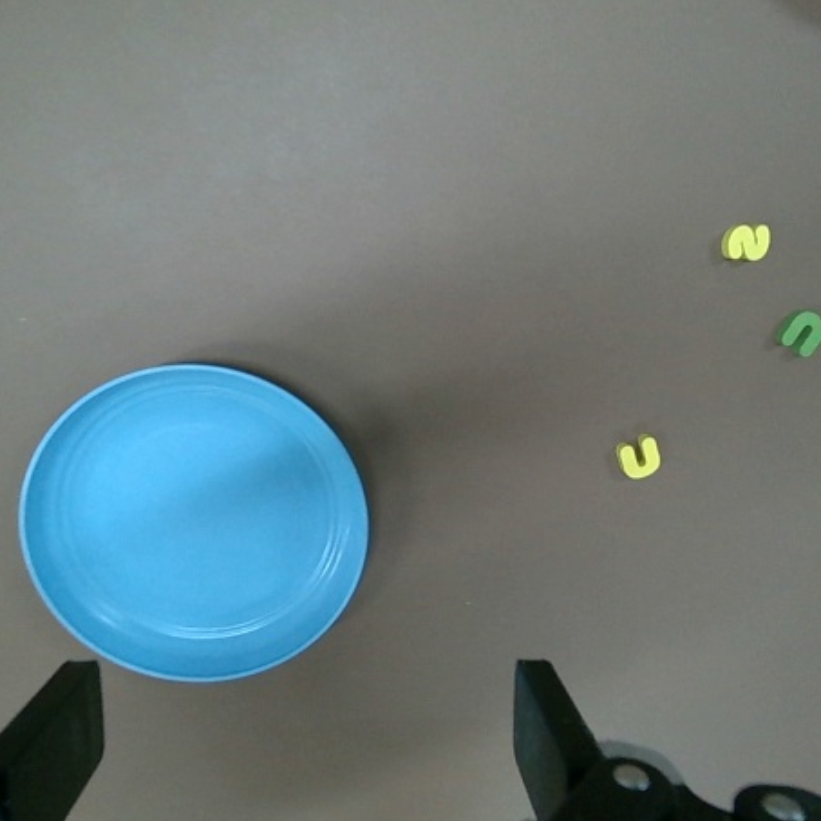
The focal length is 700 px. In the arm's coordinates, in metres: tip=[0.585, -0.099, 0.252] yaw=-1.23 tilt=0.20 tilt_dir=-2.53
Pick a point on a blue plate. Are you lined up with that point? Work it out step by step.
Blue plate: pixel (194, 519)
Where the gripper would land: (311, 406)
Error right in the picture ~ -0.072 m
Error up in the picture ~ -0.072 m
Picture right, in the arm's axes = (cos(yaw), sin(yaw)) = (cos(-1.23), sin(-1.23)) = (0.334, -0.942)
Picture up, in the arm's axes = (-sin(yaw), cos(yaw)) = (0.942, 0.334)
Move = error right * picture right + error up * picture up = -0.072 * (0.334, -0.942) + (-0.072) * (0.942, 0.334) = (-0.092, 0.044) m
Goal = tip + move = (0.585, -0.099) + (-0.092, 0.044) = (0.493, -0.055) m
Distance to move = sqrt((-0.092)**2 + 0.044**2) = 0.102 m
Lined up (within 0.02 m)? 0.102 >= 0.02, so no
